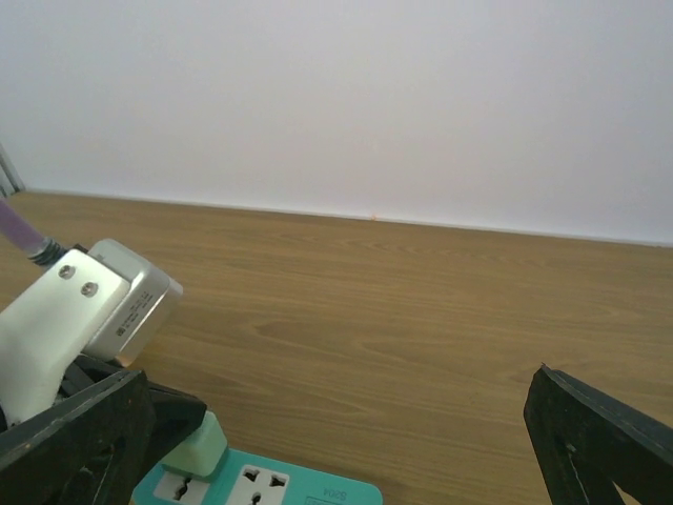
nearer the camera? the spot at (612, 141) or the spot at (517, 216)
The spot at (612, 141)
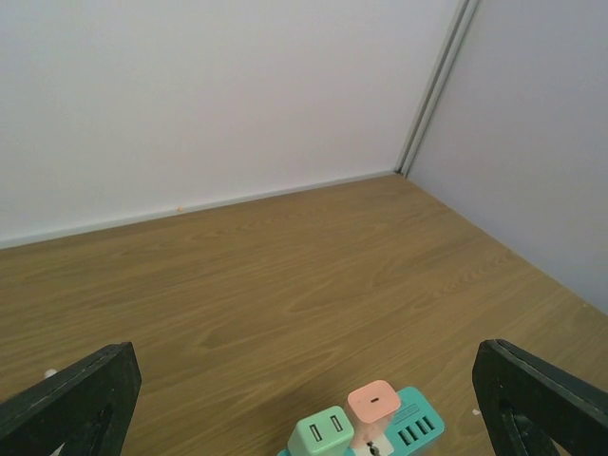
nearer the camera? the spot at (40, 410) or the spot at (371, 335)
The spot at (40, 410)
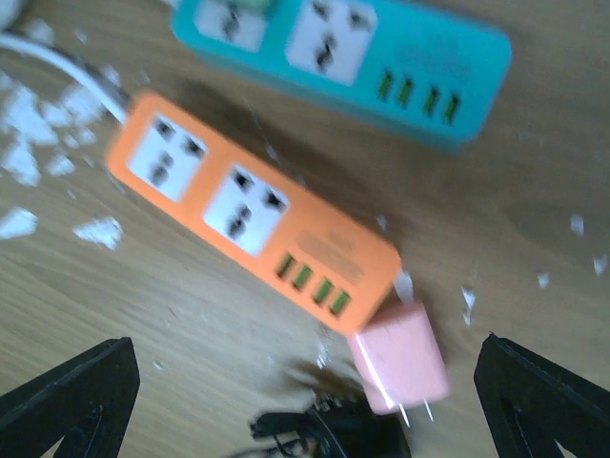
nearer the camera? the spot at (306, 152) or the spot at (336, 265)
The spot at (336, 265)
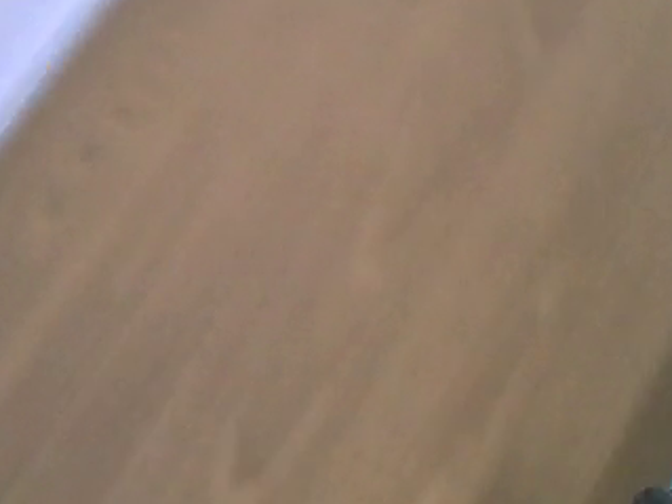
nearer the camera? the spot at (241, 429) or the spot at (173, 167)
The spot at (241, 429)
